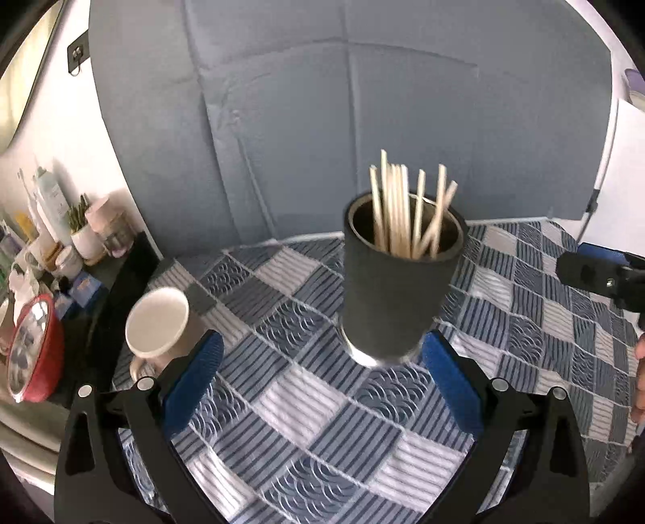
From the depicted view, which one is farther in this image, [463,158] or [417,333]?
[463,158]

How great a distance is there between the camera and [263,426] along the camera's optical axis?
0.713 ft

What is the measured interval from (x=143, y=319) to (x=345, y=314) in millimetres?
256

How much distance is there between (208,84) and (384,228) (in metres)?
0.291

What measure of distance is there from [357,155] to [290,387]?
1.049ft

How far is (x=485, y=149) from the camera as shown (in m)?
0.327

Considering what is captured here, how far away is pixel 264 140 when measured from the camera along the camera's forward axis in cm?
30.8

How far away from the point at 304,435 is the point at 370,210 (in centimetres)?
23.6

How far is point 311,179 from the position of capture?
358 mm

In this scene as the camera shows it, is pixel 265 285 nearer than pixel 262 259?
Yes

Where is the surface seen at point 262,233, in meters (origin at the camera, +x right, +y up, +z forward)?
(-0.101, 0.051, 0.420)

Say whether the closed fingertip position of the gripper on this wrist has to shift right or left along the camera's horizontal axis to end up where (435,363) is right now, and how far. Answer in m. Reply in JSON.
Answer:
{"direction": "right", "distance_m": 0.050}

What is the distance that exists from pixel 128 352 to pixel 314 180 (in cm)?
39.3

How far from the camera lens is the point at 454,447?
17.9cm

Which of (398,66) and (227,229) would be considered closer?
(398,66)

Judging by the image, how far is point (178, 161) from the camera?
1.013 ft

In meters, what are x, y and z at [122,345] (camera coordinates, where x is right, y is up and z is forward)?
(-0.312, -0.130, 0.281)

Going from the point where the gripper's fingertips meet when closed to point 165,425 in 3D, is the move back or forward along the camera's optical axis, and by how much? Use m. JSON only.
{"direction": "back", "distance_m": 0.078}

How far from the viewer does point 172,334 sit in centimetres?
26.5

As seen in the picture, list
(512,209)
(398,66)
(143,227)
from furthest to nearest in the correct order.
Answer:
(512,209) → (143,227) → (398,66)

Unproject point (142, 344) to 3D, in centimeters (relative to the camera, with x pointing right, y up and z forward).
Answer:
(-21.4, -9.8, 22.9)

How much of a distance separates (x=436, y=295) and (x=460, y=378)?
0.128 m

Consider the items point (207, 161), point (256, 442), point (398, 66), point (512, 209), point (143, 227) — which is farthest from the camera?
point (512, 209)

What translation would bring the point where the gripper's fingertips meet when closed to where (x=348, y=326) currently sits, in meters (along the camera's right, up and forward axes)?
(0.030, -0.035, 0.137)

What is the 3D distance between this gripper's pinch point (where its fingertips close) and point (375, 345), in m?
0.140

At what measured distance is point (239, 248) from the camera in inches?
16.94

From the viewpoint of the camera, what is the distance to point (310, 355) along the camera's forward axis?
0.281 m
